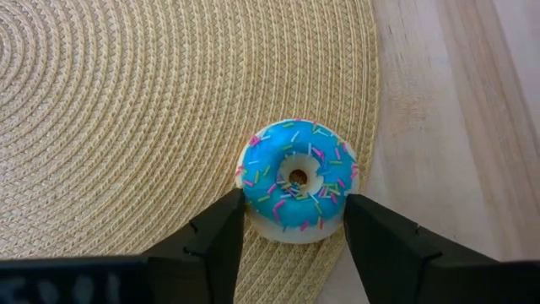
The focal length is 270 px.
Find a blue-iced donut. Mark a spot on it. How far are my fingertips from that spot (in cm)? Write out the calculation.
Where the fingertips would meet: at (297, 202), depth ≈ 11.0 cm
Blue-iced donut: at (297, 170), depth ≈ 11.1 cm
Ahead = object depth - fingertip depth = 11.1 - 11.0 = 0.1 cm
Right of the fingertips ≈ 0.0 cm
Down from the fingertips ≈ -1.3 cm
Straight-line distance = sqrt(ahead^2 + right^2 + down^2) = sqrt(0.1^2 + 0.0^2 + (-1.3)^2) = 1.3 cm
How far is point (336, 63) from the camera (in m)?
0.128
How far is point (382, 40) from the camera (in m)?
0.133
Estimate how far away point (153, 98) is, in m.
0.122
